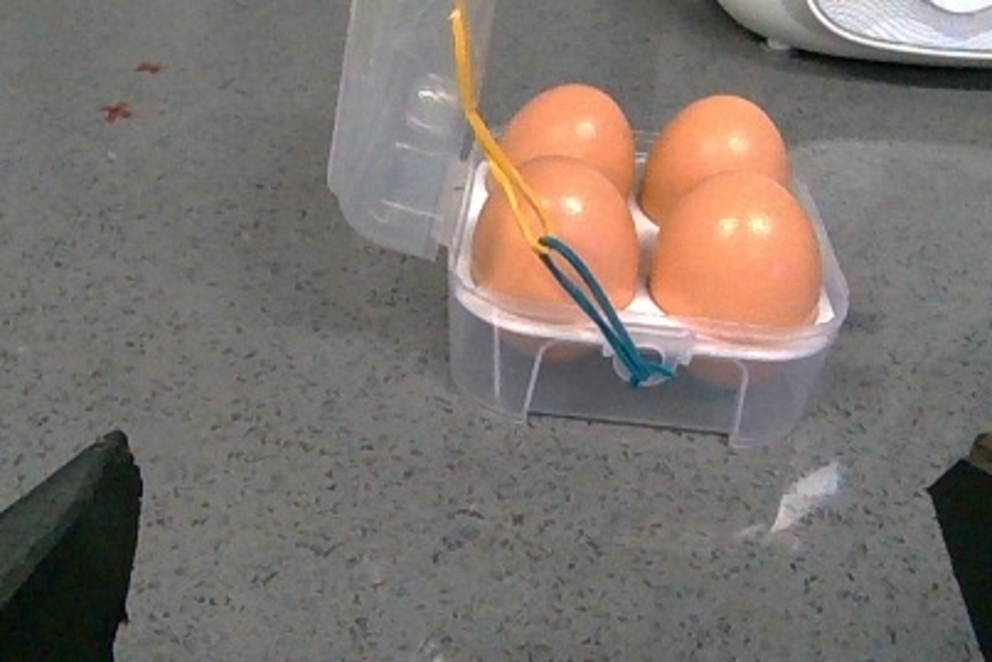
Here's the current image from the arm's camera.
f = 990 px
end effector tip to the box seen at (407, 173) distance - 14 cm.
the orange-brown egg seen at (739, 247) left/right of gripper - Right.
